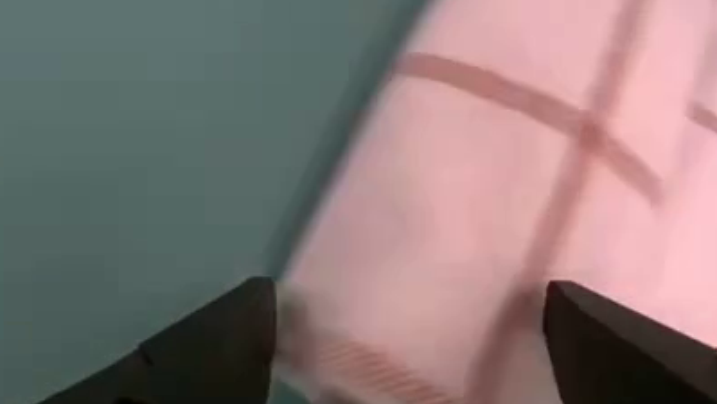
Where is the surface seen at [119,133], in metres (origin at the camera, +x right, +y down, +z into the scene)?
(-0.059, -0.017, 0.145)

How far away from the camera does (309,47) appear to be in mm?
165

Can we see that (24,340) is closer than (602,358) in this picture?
No

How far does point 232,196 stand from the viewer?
14.8 centimetres

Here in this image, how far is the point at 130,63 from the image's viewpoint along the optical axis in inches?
5.89

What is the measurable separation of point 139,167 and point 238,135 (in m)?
0.026

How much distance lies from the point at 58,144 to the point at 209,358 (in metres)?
0.091

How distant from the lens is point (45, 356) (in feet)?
0.416

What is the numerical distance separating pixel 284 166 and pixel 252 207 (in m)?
0.014

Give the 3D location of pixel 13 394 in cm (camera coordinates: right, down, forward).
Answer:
(-7.4, 4.1, 12.3)

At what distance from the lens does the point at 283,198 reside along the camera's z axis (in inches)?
5.94

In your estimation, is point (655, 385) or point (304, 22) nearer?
point (655, 385)

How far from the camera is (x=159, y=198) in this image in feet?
0.470

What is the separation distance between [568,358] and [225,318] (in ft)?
0.182

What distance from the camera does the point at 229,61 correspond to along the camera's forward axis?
0.158m

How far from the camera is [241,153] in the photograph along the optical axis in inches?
5.99

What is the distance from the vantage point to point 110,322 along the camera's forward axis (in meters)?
0.132

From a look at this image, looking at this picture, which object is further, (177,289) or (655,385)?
(177,289)

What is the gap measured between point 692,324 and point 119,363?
13.0 cm

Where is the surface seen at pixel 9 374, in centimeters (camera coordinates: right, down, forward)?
(-7.5, 3.7, 12.4)

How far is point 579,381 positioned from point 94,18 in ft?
0.457
